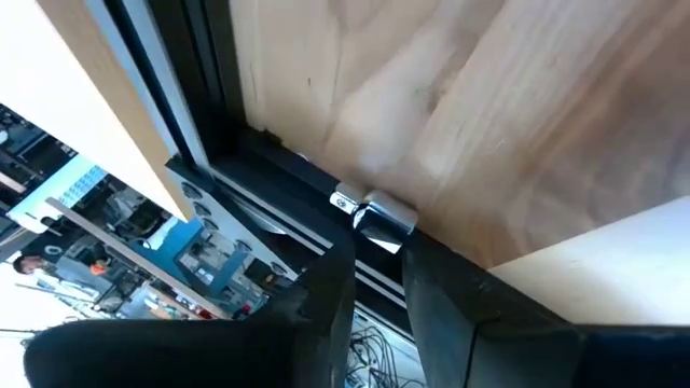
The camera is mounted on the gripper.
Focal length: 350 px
camera distance difference the spot at column 148, row 72 vs the spot at column 500, row 335: 3 cm
straight-line distance the spot at column 430, row 238 to the spot at column 438, row 132: 4 cm
front-most of the spot at column 620, row 359, the spot at column 438, row 132: the spot at column 620, row 359
the spot at column 430, row 238 distance to camera: 11 cm
camera depth of the spot at column 402, row 72: 7 cm
depth reading for the spot at column 328, row 49: 7 cm
the spot at column 500, row 335 to the spot at column 620, row 359 dist: 2 cm
